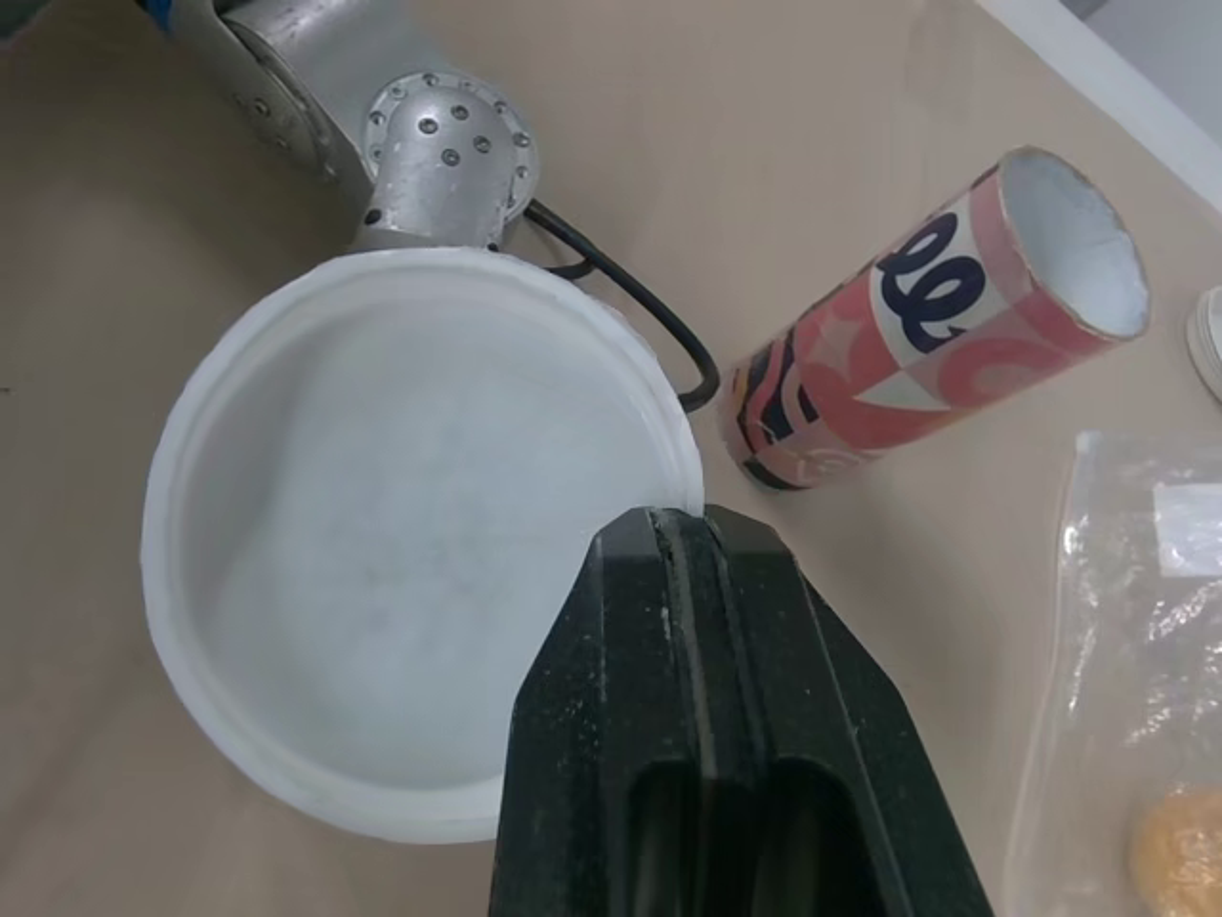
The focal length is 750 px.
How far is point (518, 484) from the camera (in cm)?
11.6
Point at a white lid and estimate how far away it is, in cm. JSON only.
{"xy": [361, 574], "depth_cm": 11.6}
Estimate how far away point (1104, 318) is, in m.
0.22
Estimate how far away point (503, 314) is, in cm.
10.8
